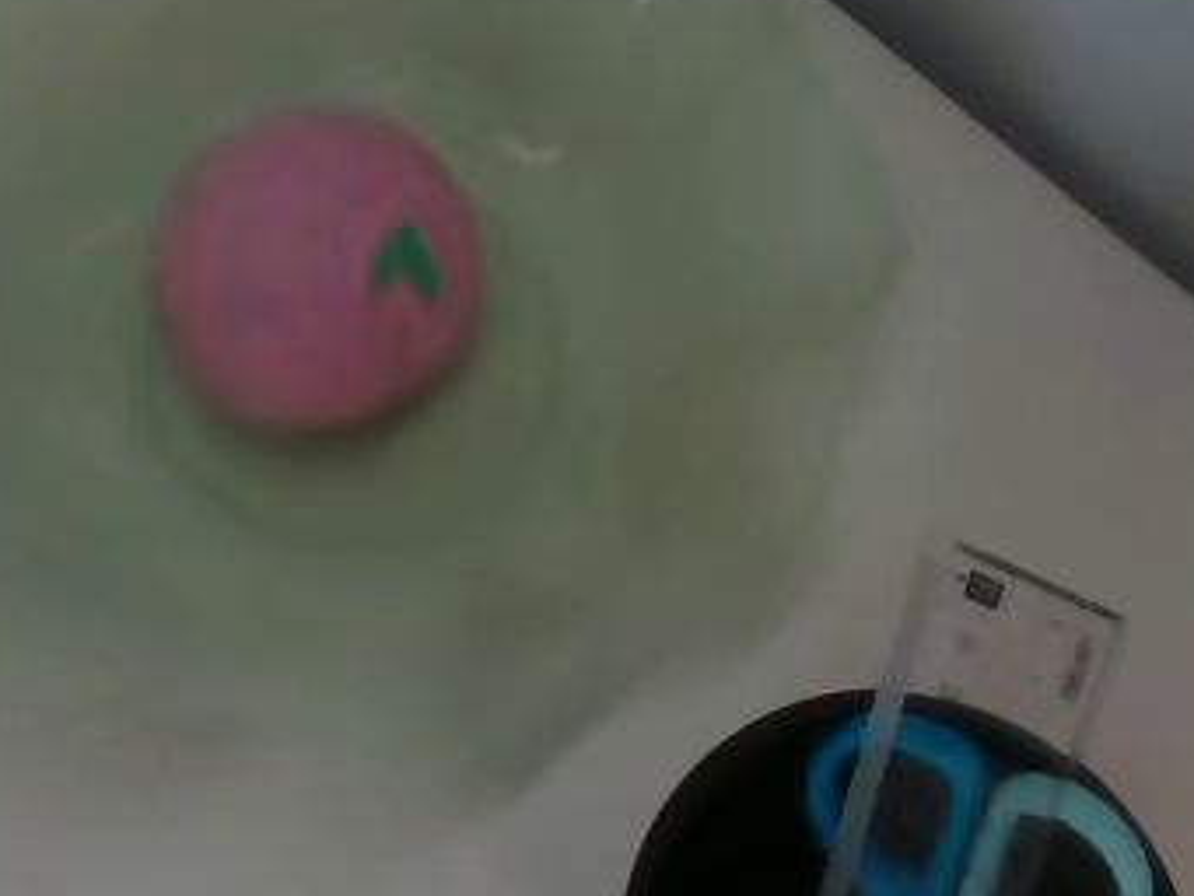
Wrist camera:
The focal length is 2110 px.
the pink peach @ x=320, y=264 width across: 6.5 centimetres
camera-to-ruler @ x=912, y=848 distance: 31.8 centimetres
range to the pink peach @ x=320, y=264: 40.8 centimetres
